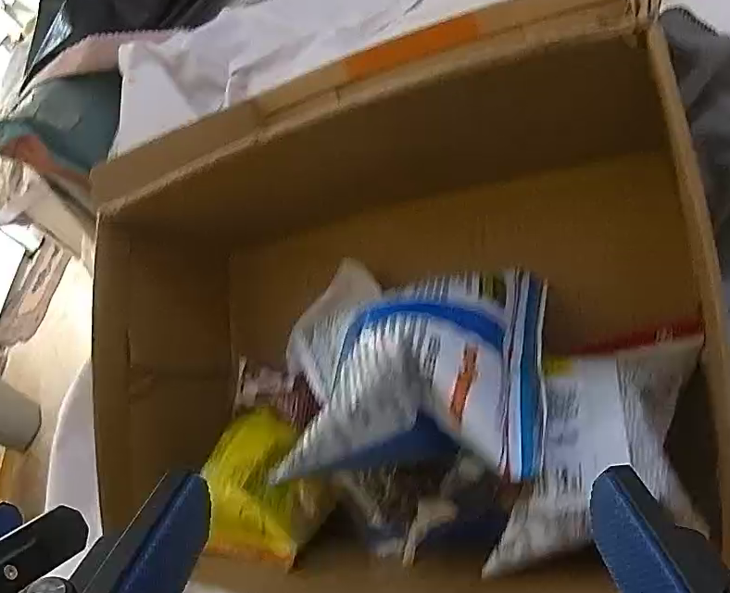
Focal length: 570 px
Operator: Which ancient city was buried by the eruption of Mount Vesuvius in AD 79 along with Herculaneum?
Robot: Pompeii was buried by that eruption along with Herculaneum.
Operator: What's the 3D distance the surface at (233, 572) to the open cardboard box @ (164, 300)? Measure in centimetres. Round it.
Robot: 16 cm.
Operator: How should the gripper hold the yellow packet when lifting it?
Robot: Gently, without squeezing it hard
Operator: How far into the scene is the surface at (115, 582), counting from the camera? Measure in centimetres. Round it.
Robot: 7 cm.
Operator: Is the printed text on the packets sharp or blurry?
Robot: Blurry
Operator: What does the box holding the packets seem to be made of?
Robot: It seems to be made of brown cardboard.
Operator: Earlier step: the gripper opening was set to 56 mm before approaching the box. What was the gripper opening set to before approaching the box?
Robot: The gripper opening was set to 56 mm.
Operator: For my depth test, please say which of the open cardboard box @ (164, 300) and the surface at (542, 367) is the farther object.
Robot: The open cardboard box @ (164, 300).
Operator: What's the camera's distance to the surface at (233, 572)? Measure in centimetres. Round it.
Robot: 23 cm.
